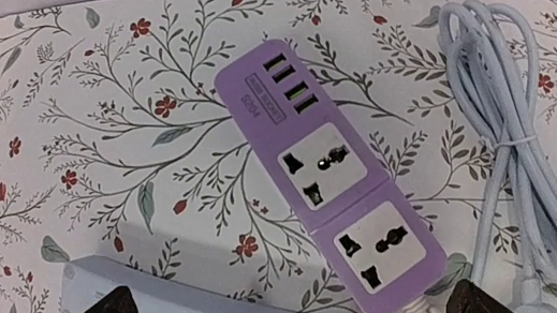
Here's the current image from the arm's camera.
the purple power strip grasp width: 47 mm
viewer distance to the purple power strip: 165 mm
